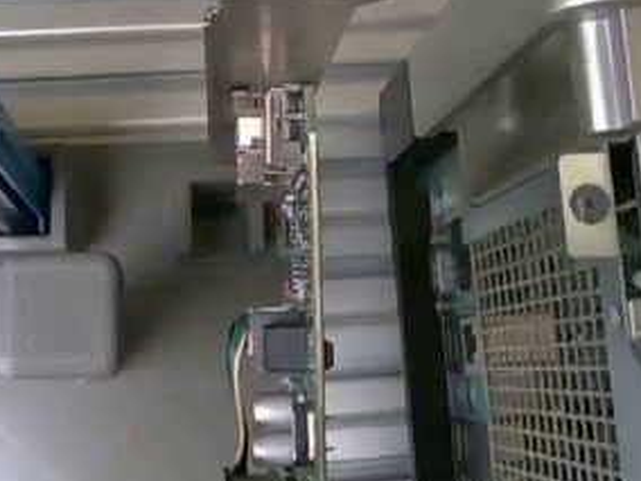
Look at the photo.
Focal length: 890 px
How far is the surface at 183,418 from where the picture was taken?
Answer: 33.4cm
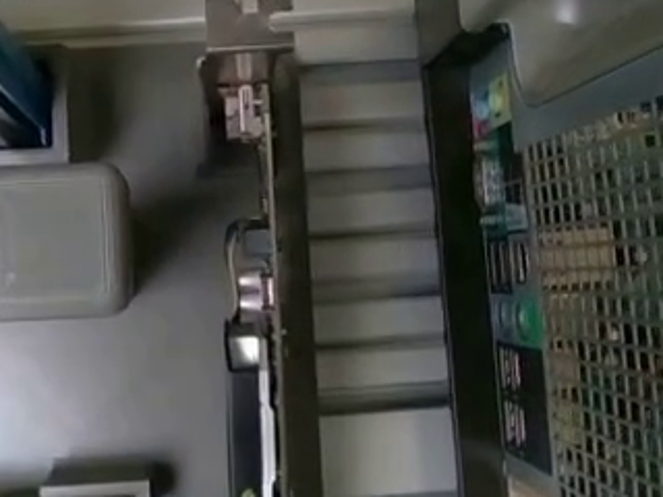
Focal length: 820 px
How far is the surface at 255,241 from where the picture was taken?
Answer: 21.7cm
